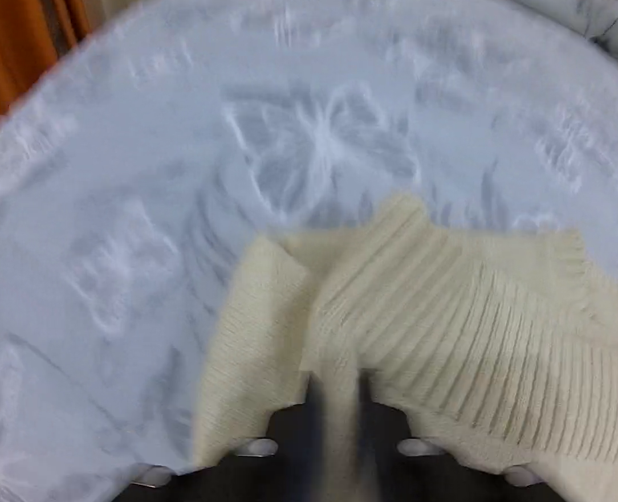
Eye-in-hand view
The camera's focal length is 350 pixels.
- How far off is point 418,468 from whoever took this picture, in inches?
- Close to 2.7 inches.
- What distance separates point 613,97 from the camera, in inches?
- Depth: 16.2 inches.
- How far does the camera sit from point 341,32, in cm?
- It's 32.5 centimetres away.
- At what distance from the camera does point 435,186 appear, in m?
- Around 0.217 metres.
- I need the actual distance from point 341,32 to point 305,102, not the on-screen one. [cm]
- roughly 15.0 centimetres
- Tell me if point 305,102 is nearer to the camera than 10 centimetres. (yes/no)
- no
